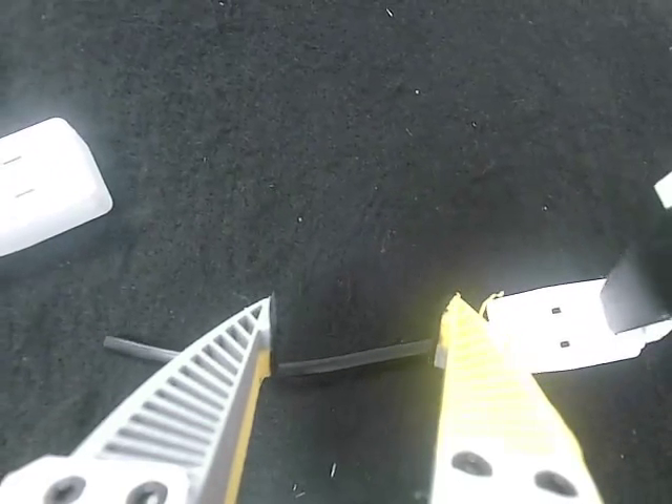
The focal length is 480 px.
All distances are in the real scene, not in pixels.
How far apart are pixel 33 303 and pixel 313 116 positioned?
126mm

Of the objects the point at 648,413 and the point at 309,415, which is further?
the point at 648,413

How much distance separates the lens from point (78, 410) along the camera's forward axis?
153mm

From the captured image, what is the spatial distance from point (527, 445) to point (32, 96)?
0.200 metres

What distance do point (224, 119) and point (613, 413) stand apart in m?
0.190

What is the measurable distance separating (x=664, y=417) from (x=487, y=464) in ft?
0.519

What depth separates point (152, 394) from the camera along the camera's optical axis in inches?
3.56

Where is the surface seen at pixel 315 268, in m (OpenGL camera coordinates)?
(-0.003, -0.009, -0.181)

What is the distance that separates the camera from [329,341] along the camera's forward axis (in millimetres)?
173

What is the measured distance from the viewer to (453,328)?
0.114 meters

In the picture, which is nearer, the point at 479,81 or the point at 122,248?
the point at 122,248

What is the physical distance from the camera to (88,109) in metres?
0.185

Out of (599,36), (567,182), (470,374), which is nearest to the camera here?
(470,374)

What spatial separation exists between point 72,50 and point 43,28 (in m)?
0.016

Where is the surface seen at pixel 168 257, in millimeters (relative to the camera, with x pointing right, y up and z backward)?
(-56, -5, -172)

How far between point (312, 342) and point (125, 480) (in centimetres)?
10.6

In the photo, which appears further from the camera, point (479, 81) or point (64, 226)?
point (479, 81)

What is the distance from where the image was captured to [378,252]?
0.615 ft

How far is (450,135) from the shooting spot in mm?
210

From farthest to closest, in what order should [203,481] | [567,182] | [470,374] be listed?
[567,182], [470,374], [203,481]

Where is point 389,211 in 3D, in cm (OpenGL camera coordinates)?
(2.6, 1.4, -19.4)

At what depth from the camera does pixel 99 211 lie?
16.7 centimetres

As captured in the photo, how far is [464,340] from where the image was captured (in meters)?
0.108
